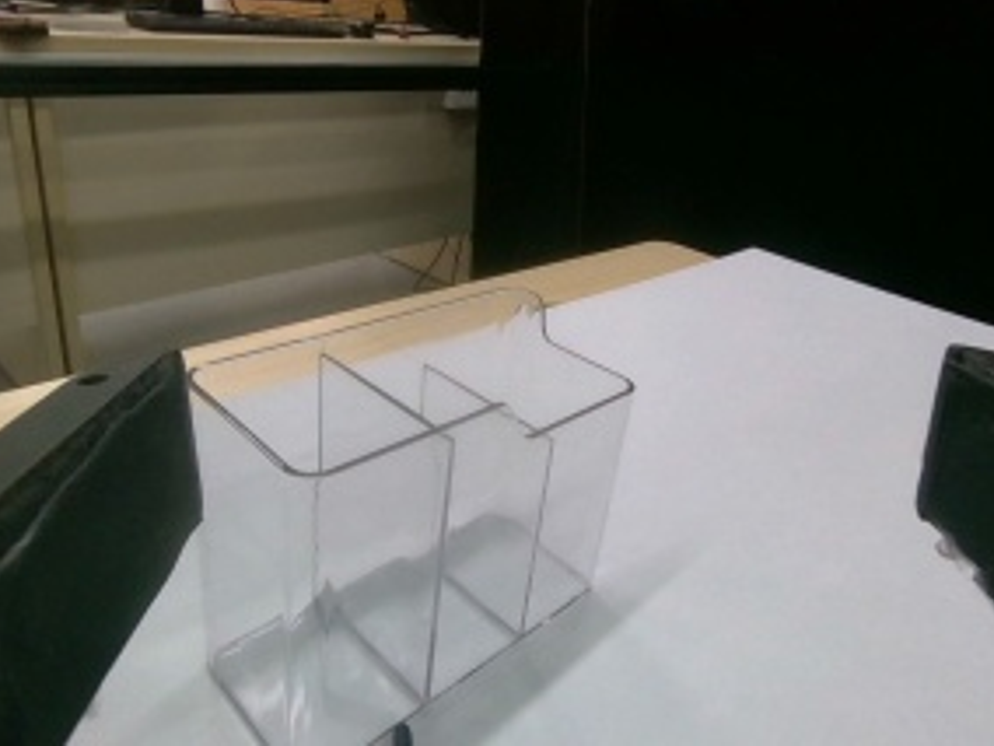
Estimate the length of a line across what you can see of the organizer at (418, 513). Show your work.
Real size ≈ 12.1 cm
Opposite edges: (402, 305), (433, 697)
Size in pixels = √((433 - 402)² + (697 - 305)²) = 393 px
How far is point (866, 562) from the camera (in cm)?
31.5
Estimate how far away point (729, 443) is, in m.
0.392
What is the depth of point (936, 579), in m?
0.308
